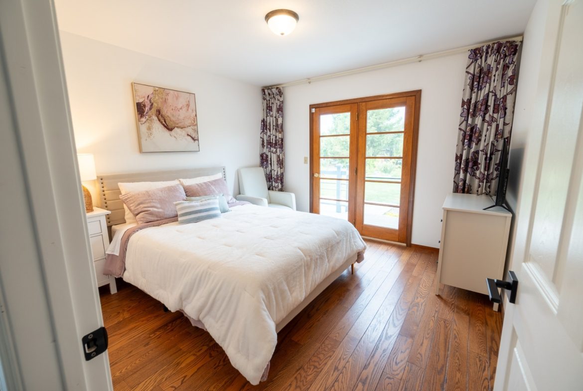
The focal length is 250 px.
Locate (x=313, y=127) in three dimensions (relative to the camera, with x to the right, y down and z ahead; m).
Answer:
(0.35, -1.12, 4.05)

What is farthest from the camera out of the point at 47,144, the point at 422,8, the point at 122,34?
the point at 122,34

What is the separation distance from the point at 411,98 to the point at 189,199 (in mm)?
3027

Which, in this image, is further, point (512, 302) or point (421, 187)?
point (421, 187)

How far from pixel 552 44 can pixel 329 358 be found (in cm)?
184

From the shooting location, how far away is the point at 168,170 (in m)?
3.17

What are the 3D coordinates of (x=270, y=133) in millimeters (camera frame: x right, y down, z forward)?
(-375, -1102, 4379)

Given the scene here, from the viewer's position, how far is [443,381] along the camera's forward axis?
147 cm

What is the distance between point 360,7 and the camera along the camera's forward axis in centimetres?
198

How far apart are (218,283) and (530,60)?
9.69 feet

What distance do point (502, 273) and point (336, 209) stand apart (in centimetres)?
230

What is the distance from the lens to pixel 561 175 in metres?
0.57

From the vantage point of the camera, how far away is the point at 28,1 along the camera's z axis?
0.38 metres

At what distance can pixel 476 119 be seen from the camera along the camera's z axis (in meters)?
2.78

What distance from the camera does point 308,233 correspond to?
85.0 inches

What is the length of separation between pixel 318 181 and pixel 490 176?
7.41 ft

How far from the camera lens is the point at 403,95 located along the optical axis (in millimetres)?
3238

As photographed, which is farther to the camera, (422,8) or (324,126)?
(324,126)

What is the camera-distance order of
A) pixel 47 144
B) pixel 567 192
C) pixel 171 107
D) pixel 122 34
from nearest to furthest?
1. pixel 47 144
2. pixel 567 192
3. pixel 122 34
4. pixel 171 107

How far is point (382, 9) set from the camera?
2.02 metres

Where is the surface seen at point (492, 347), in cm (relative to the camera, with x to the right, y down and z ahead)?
(138, 105, 170)

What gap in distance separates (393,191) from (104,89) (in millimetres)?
3685

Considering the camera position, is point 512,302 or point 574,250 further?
point 512,302
